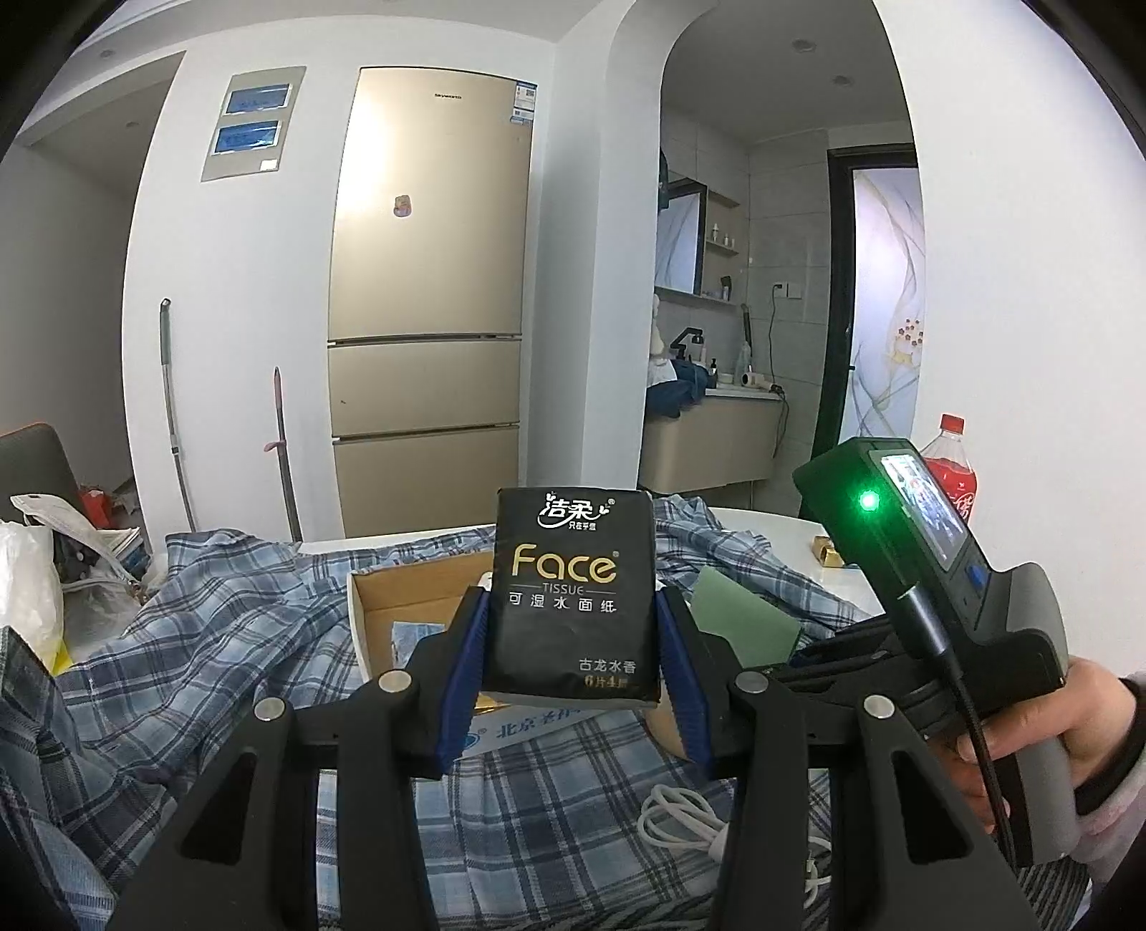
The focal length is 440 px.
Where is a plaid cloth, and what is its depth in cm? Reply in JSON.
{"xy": [531, 838], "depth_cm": 17.1}
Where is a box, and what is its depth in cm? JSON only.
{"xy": [423, 593], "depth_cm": 36.7}
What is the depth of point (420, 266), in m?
0.966
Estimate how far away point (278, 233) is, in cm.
109.4
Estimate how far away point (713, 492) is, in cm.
226.7
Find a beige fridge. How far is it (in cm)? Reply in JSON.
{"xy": [427, 260], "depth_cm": 97.0}
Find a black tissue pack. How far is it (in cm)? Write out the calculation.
Pixel: (571, 638)
Endpoints: (491, 594), (653, 599)
Apparent size = sqrt((653 - 491)^2 + (599 - 594)^2) = 162 px
True size: about 4.3 cm
Depth = focal length * true size / apparent size = 440 * 4.3 / 162 = 11.7 cm
